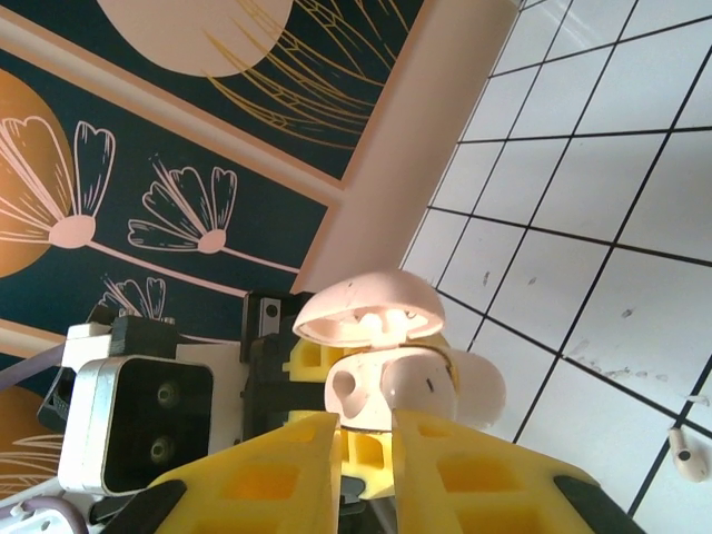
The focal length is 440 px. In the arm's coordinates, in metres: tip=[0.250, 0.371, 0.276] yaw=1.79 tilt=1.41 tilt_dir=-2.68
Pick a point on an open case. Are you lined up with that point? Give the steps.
Open case: at (389, 367)
Going straight down, the gripper lands: right of the picture
Error right in the picture ~ -0.004 m
Error up in the picture ~ 0.022 m
Picture right, in the arm's axes = (cos(yaw), sin(yaw)) = (cos(1.79), sin(1.79)) = (-0.217, 0.976)
Picture up, in the arm's axes = (-sin(yaw), cos(yaw)) = (-0.976, -0.217)
Move = error right * picture right + error up * picture up = -0.004 * (-0.217, 0.976) + 0.022 * (-0.976, -0.217) = (-0.021, -0.009) m
New position = tip + move = (0.250, 0.371) + (-0.021, -0.009) = (0.229, 0.362) m
Distance to move = sqrt((-0.021)**2 + (-0.009)**2) = 0.023 m
Lined up (within 0.02 m)? 0.023 >= 0.02, so no
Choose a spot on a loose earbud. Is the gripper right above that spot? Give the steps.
Loose earbud: at (691, 455)
Going straight down, the gripper lands: right of the picture
Error right in the picture ~ -0.033 m
Error up in the picture ~ 0.069 m
Picture right, in the arm's axes = (cos(yaw), sin(yaw)) = (cos(1.79), sin(1.79)) = (-0.217, 0.976)
Picture up, in the arm's axes = (-sin(yaw), cos(yaw)) = (-0.976, -0.217)
Move = error right * picture right + error up * picture up = -0.033 * (-0.217, 0.976) + 0.069 * (-0.976, -0.217) = (-0.060, -0.047) m
New position = tip + move = (0.250, 0.371) + (-0.060, -0.047) = (0.190, 0.324) m
Distance to move = sqrt((-0.060)**2 + (-0.047)**2) = 0.076 m
Lined up (within 0.02 m)? 0.076 >= 0.02, so no
